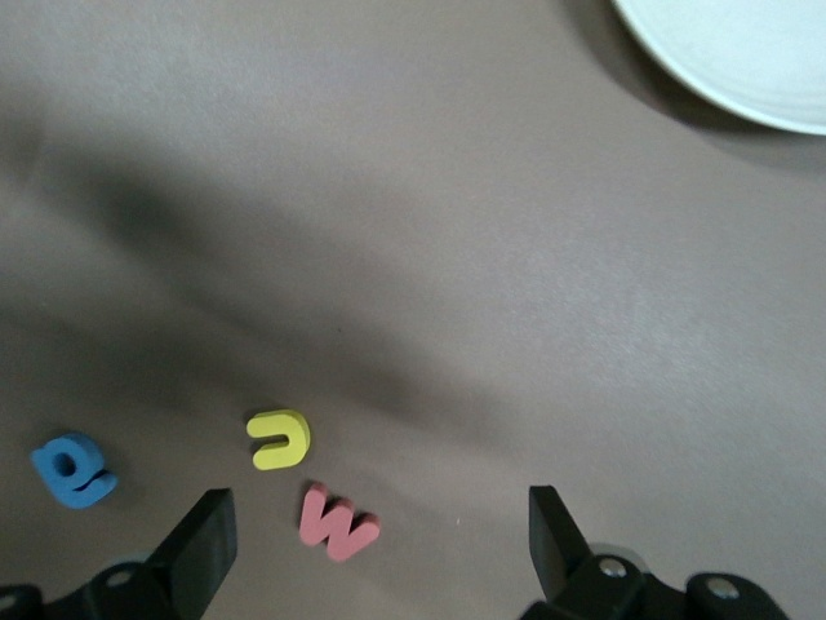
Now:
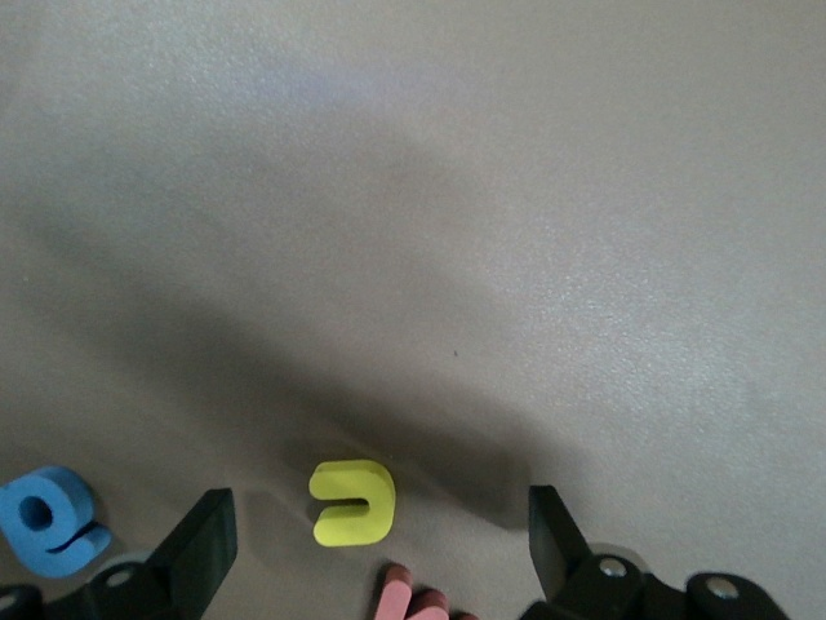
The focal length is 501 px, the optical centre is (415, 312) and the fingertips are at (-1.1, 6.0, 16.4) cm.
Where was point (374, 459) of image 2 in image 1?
[293, 408]
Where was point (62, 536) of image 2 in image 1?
[83, 479]
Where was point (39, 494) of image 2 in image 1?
[66, 451]
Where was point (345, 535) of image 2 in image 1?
[274, 461]
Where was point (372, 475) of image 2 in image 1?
[291, 419]
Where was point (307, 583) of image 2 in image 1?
[249, 496]
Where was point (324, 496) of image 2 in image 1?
[257, 434]
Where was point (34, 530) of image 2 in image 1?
[63, 476]
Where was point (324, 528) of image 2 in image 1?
[259, 458]
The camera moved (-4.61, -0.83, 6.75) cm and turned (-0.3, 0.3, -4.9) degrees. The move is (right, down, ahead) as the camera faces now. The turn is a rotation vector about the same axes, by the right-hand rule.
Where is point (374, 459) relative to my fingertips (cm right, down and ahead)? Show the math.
Match in image 1: (293, 408)
Lens distortion: small
Corrected for the turn = (293, 408) rotated by (0.3, -0.3, 4.9) degrees = (283, 395)
Disparity in x = 283 - 374 = -91 px
Pixels from centre = 283 - 415 = -132 px
Depth = (focal length * move right - pixels from centre * move ahead) / disparity = (501 * (-4.61) - (-132) * 6.75) / (-91) = (-2309.61 - (-891)) / (-91) = -1418.61 / (-91) = 15.6 cm
Right of the camera = (x - centre x) * depth / focal length = (374 - 415) * 15.6 / 501 = -1.3 cm
Down from the camera = (y - centre y) * depth / focal length = (459 - 312) * 15.6 / 501 = 4.6 cm
Offset = (right, down, depth) - fingertips = (-1.3, 4.6, 15.6) - (-1.1, 6.0, 16.4) = (-0.2, -1.4, -0.8) cm
Would the fingertips close on that exact spot? maybe
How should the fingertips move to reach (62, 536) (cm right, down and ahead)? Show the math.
Match in image 1: (83, 479)
Lens distortion: small
Corrected for the turn = (83, 479) rotated by (0.3, -0.3, 4.9) degrees = (67, 448)
Disparity in y = 448 - 536 = -88 px
Pixels from centre = 448 - 312 = 136 px
Depth = (focal length * move down - pixels from centre * move ahead) / disparity = (501 * (-0.83) - 136 * 6.75) / (-88) = (-415.83 - 918) / (-88) = -1333.83 / (-88) = 15.2 cm
Right of the camera ≈ -10.9 cm
Down from the camera ≈ 6.9 cm
Offset = (right, down, depth) - fingertips = (-10.9, 6.9, 15.2) - (-1.1, 6.0, 16.4) = (-9.8, 0.9, -1.2) cm
Would the fingertips close on that exact spot? no
